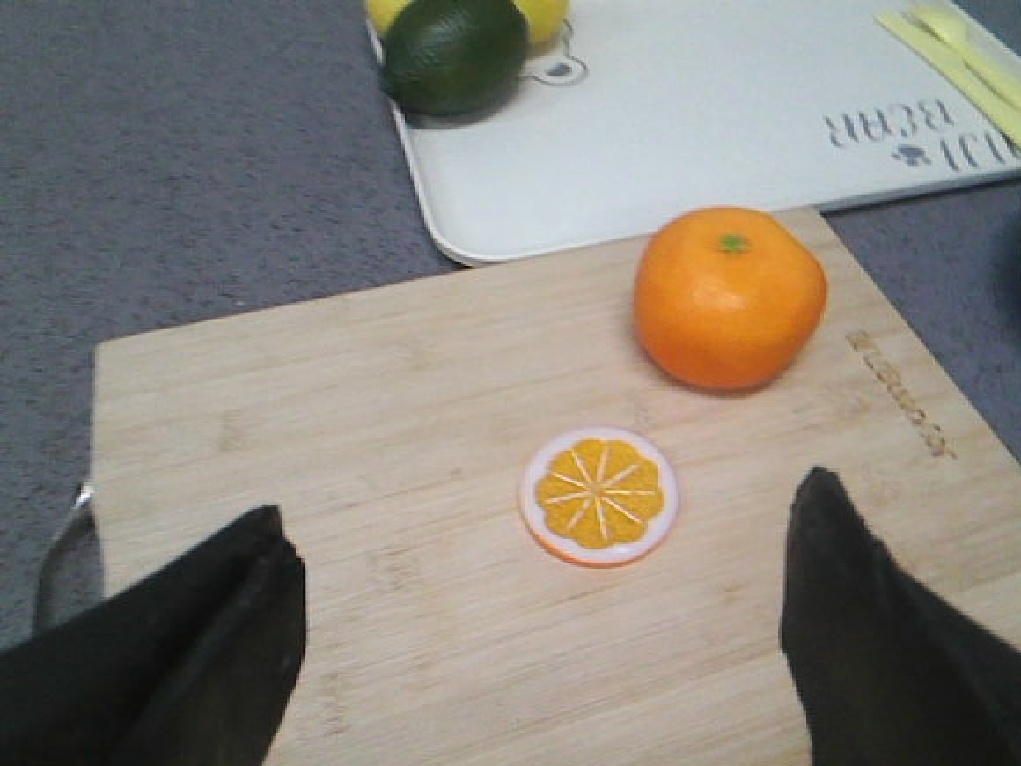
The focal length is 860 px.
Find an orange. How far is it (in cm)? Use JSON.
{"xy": [729, 289], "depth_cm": 31.5}
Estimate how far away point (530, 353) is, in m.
0.36
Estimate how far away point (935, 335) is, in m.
0.39
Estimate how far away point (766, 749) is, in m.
0.26
